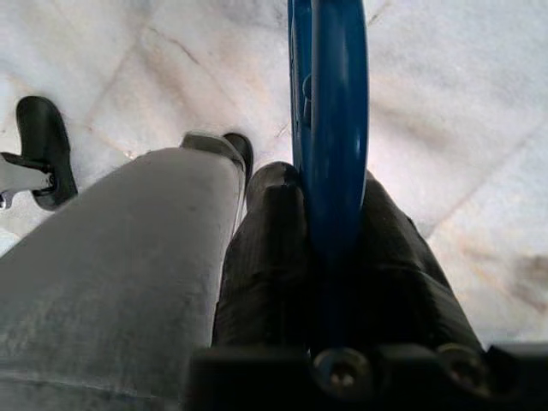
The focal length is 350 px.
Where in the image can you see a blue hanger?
[329, 110]

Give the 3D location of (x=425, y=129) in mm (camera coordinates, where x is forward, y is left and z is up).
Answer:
(555, -240, 112)

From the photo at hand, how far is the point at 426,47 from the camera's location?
0.53m

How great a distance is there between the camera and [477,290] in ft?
2.05

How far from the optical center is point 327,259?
0.06 meters

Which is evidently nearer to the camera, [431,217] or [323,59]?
[323,59]

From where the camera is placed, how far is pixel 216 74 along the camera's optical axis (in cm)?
54.8

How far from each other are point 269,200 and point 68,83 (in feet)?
2.05

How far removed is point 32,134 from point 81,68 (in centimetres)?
13.3

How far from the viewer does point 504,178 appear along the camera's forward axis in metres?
0.57

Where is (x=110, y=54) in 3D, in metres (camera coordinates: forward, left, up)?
(0.551, 0.265, 0.232)

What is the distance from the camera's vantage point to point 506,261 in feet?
1.99

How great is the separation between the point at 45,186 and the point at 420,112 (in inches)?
24.15

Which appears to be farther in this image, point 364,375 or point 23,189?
point 23,189

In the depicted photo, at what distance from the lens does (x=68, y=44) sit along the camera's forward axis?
0.55 meters

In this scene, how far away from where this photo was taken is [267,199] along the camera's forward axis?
73 mm

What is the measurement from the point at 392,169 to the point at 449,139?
0.10 meters
